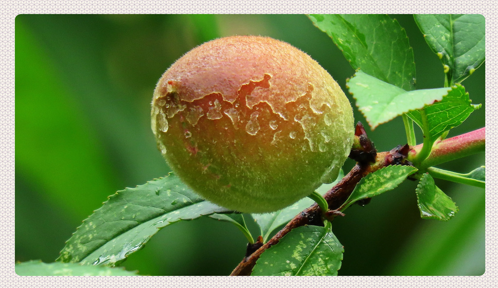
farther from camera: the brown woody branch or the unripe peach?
the brown woody branch
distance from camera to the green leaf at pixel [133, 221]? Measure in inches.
about 5.3 inches
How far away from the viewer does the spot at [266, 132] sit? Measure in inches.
about 4.0 inches
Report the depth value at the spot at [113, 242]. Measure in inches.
about 5.2 inches
